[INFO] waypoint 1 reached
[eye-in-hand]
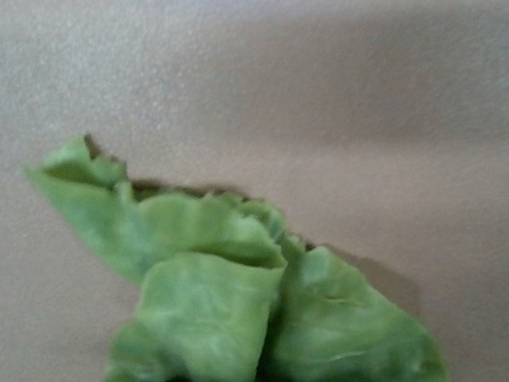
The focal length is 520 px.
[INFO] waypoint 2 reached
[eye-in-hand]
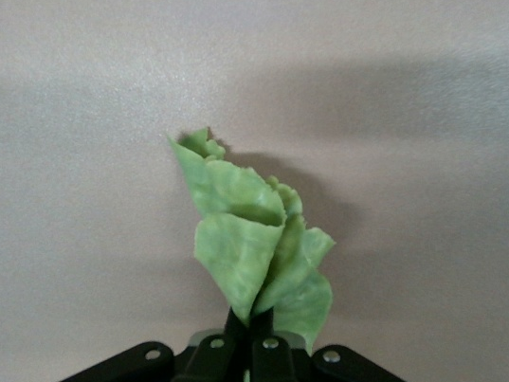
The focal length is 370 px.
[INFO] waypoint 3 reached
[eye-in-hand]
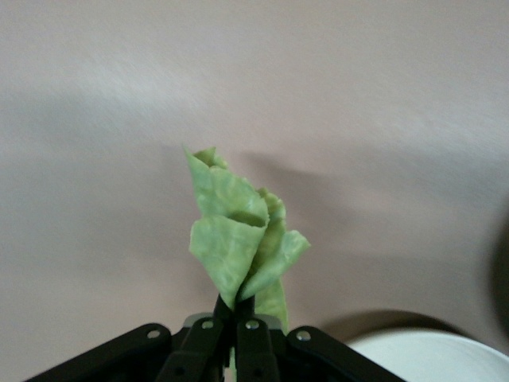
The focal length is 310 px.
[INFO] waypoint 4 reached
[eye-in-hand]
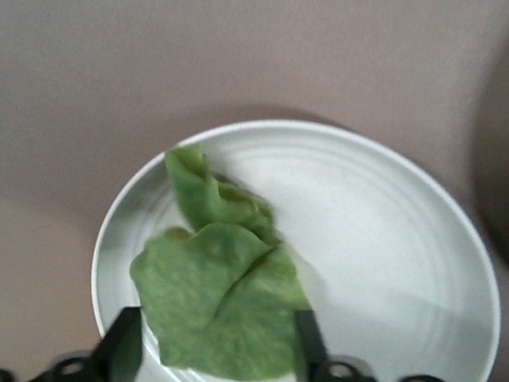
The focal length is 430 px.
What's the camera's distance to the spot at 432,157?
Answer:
I'd estimate 7.8 in.
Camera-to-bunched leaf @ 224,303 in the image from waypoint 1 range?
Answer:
Somewhere near 5.0 in.
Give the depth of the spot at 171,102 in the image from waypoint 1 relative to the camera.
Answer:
The spot at 171,102 in the image from waypoint 1 sits about 5.3 in away.
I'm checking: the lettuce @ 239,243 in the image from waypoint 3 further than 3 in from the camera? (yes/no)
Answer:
Yes
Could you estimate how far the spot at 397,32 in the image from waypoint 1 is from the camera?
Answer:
Approximately 4.9 in.
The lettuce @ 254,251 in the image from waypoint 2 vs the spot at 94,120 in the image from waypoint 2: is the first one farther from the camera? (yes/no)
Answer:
No
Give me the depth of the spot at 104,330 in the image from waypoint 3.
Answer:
10.5 in or so.
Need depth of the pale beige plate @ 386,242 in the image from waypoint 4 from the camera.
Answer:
The pale beige plate @ 386,242 in the image from waypoint 4 sits about 8.1 in away.
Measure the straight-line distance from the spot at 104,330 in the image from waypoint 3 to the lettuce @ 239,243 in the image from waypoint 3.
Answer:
It's about 8.2 in.
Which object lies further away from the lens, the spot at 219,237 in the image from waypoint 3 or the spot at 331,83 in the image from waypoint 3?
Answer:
My answer is the spot at 331,83 in the image from waypoint 3.
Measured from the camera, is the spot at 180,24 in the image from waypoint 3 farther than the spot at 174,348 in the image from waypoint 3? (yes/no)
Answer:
Yes
